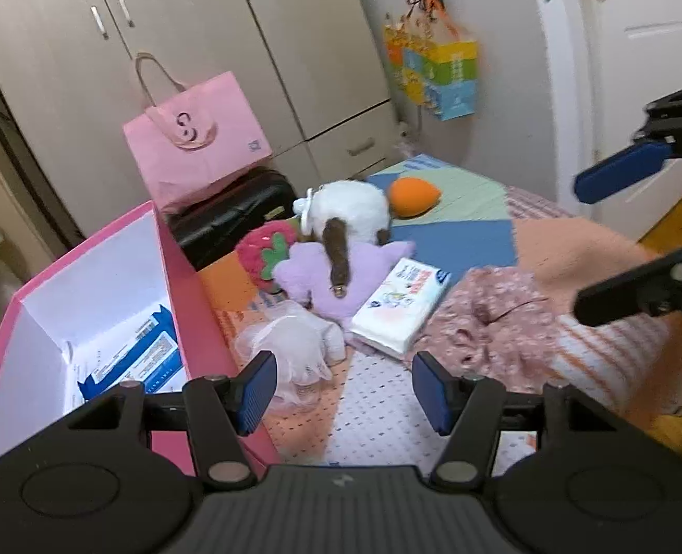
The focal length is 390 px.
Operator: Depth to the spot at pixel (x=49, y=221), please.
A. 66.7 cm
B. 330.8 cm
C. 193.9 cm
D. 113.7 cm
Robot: A
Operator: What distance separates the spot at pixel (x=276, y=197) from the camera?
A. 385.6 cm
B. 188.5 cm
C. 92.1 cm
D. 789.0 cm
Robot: C
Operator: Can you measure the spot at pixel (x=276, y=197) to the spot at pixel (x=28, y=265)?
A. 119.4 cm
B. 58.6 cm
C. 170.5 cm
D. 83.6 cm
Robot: D
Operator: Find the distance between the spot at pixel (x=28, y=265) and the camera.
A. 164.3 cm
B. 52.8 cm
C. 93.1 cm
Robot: C
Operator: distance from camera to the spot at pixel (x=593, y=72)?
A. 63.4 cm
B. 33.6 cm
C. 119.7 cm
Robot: A
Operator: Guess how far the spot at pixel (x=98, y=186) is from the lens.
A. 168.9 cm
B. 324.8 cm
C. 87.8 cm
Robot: C
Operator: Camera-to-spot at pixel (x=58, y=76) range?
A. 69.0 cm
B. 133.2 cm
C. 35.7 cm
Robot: A
